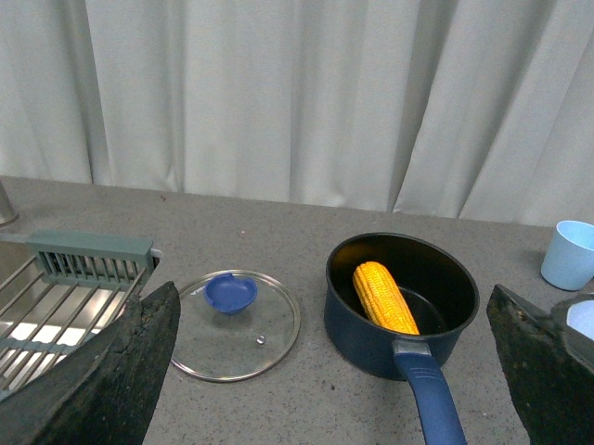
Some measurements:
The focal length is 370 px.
### how much do we translate the arm in the plane at right angles to the fingers to target the corn @ x=382, y=300
In meters, please.
Right 0.088 metres and down 0.216 metres

### Lateral offset, tool tip to the pot @ x=438, y=287, in meters?
Right 0.174 metres

### If the hand keeps moving straight where it points, how far until the fingertips are level with the corn @ x=382, y=300, in meters?
Roughly 0.245 metres

### What's the forward offset of the pot @ x=438, y=287 from the fingertips along the tool axis, in meters?
Roughly 0.298 metres

